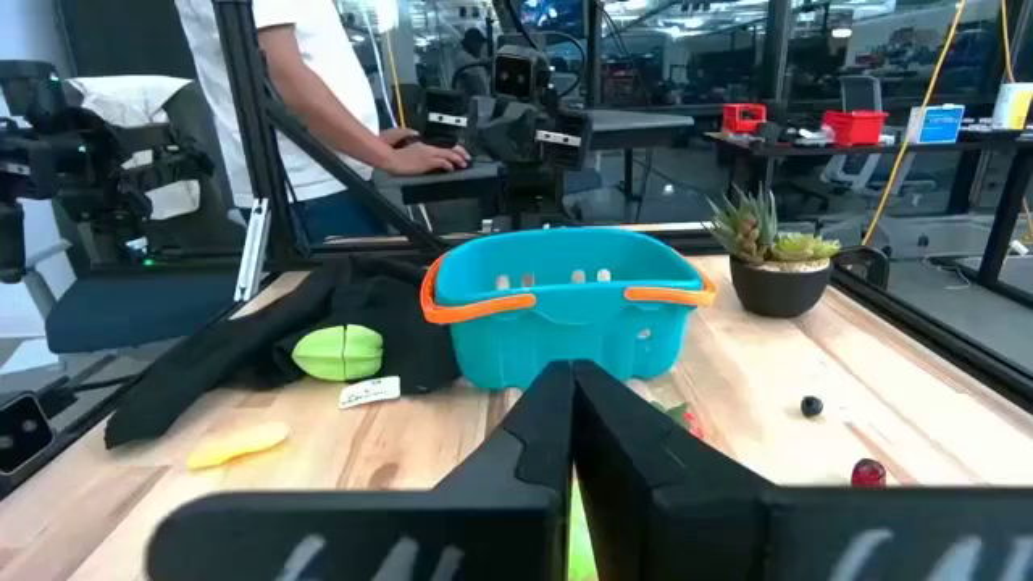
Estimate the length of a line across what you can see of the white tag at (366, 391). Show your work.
Actual size ≈ 5.0 cm
Edges: (339, 397), (399, 385)
Size in the image = sqrt((399 - 339)^2 + (397 - 385)^2) = 61 px
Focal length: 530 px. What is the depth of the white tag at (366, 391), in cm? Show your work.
Distance = focal length * actual size / size in the image = 530 * 5.0 / 61 = 43.4 cm
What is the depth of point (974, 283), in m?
3.10
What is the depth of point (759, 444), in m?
0.37
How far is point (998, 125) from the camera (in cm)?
233.4
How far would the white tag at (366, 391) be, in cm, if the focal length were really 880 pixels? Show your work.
Distance = focal length * actual size / size in the image = 880 * 5.0 / 61 = 72.1 cm
